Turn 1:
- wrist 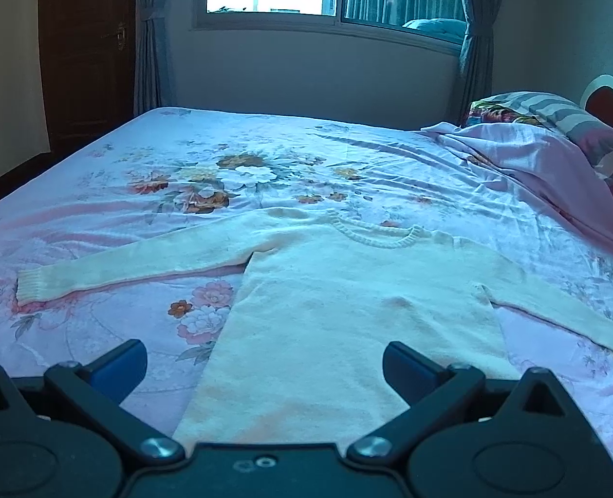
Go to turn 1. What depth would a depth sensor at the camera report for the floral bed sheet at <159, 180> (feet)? 2.5 ft
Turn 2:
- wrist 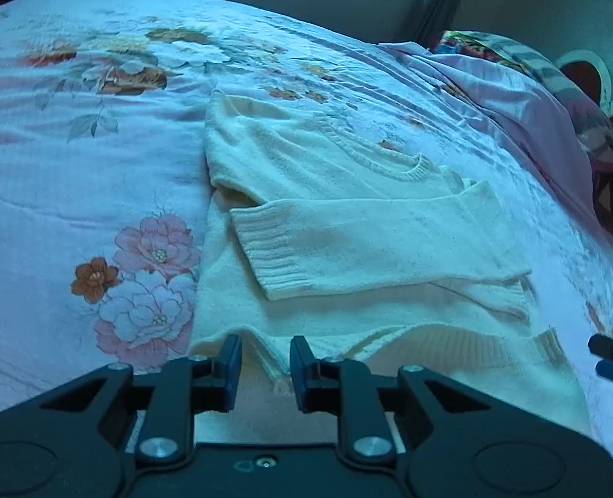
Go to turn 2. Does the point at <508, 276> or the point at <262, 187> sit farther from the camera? the point at <508, 276>
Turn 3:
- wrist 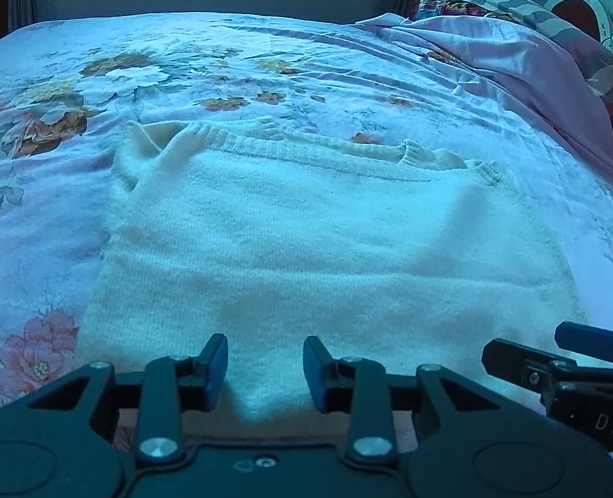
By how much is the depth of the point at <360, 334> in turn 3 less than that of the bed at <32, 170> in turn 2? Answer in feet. 0.1 ft
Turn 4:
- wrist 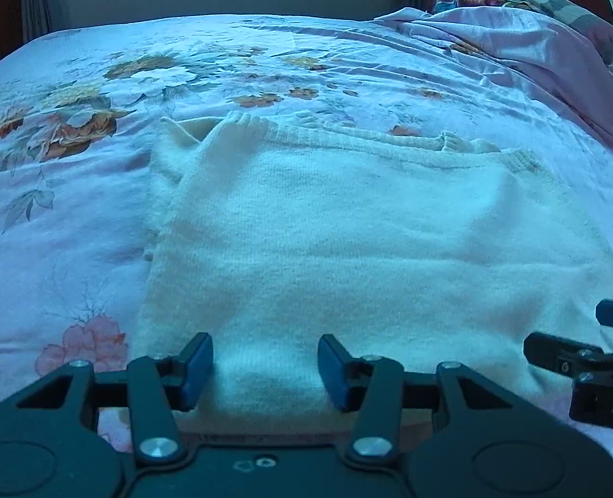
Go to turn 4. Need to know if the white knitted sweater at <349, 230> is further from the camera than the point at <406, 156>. nope
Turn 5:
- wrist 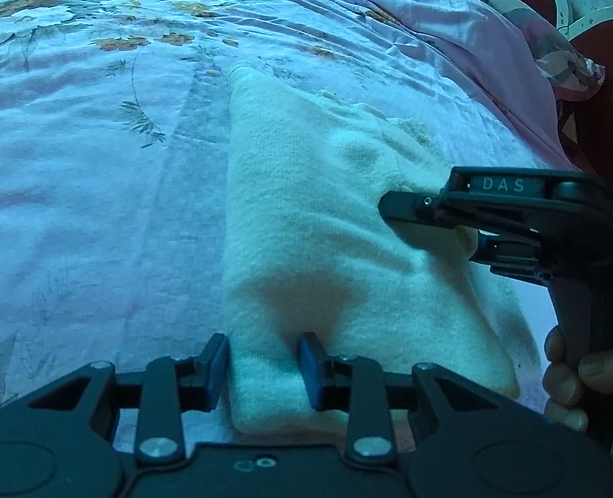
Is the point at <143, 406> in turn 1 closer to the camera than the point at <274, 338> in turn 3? nope
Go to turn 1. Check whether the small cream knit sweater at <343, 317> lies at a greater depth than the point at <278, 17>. nope
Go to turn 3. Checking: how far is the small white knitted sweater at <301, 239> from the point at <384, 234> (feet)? 0.2 ft
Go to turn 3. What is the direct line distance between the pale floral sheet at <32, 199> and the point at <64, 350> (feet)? 0.5 ft
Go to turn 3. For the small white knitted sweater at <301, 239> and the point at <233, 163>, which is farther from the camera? the point at <233, 163>
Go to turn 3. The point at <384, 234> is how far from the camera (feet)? 0.9 ft
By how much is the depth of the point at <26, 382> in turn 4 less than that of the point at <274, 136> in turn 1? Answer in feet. 3.3 ft
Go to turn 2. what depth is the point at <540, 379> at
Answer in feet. 0.9 ft
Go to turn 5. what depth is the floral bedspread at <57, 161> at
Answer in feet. 0.6 ft
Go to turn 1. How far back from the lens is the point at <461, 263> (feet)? 1.9 ft
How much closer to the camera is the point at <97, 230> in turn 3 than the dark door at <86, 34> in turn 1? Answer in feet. 5.2 ft
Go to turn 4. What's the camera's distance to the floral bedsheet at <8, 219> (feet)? 0.7 ft
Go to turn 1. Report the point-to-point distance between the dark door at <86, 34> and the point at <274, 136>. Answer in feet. 6.1 ft
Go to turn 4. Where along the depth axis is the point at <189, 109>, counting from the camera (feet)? 1.2 ft
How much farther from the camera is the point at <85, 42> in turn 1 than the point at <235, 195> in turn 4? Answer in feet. 5.2 ft
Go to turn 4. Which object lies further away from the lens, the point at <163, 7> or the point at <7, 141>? the point at <163, 7>
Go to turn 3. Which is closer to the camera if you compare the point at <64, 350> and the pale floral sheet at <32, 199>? the point at <64, 350>
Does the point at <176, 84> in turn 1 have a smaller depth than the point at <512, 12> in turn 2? nope
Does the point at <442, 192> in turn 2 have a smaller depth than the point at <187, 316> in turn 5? nope
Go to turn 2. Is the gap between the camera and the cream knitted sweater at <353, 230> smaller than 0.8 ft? nope
